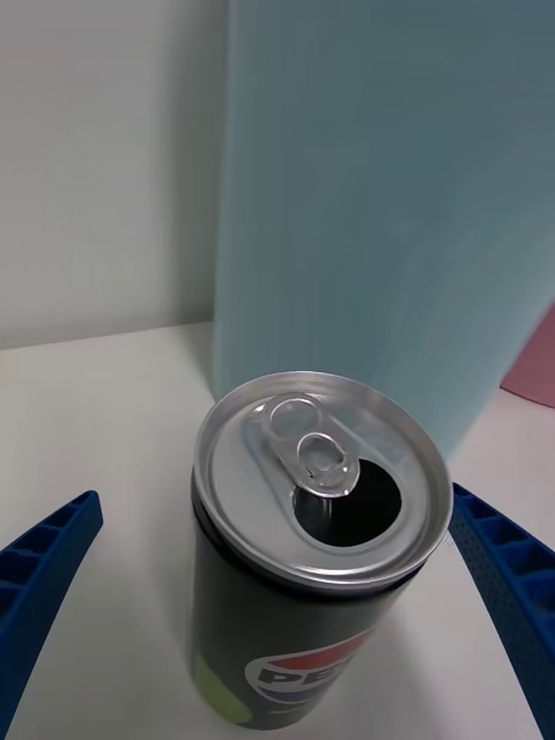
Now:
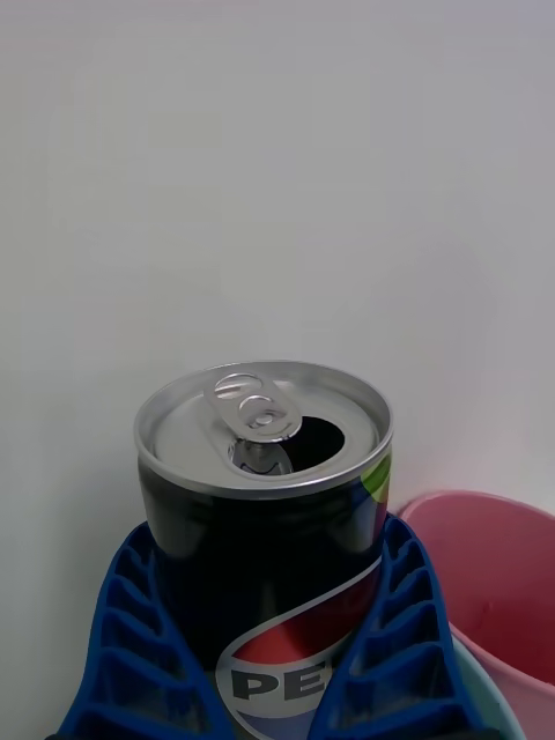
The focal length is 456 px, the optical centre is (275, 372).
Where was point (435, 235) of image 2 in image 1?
out of view
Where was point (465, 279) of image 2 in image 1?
out of view
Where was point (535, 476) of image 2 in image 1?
out of view
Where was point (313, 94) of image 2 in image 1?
out of view
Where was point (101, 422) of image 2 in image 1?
out of view
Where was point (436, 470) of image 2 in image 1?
out of view
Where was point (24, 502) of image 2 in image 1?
out of view
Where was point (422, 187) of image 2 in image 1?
out of view
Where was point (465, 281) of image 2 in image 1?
out of view
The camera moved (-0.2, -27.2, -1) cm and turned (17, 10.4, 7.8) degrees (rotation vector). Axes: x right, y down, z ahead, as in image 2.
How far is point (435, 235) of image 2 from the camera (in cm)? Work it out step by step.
Match in image 1: out of view, so can't triangulate
Depth by eye ≈ 23.6 cm
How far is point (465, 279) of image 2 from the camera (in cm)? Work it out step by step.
Match in image 1: out of view, so can't triangulate
Depth by eye ≈ 26.5 cm
